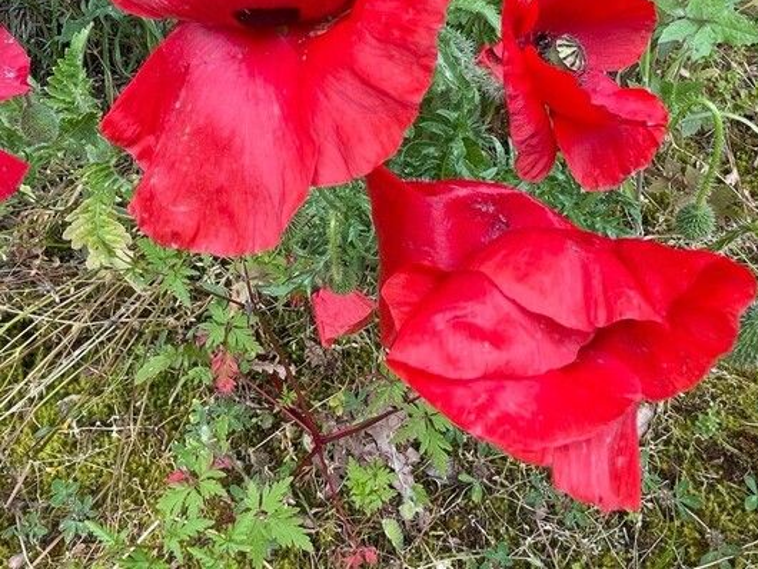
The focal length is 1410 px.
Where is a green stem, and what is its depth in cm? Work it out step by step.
Pixel: (714, 155)
Opposite edges: (701, 205), (717, 107)
Span in the image = √((717 − 701)² + (205 − 107)²) = 99 px
Actual span ≈ 2.9 cm
Distance from the camera = focal length × actual span / span in the image = 1410 × 2.9 / 99 = 41.3 cm
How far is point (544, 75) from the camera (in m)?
0.34
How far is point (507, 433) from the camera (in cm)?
30.2
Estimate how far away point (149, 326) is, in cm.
54.5
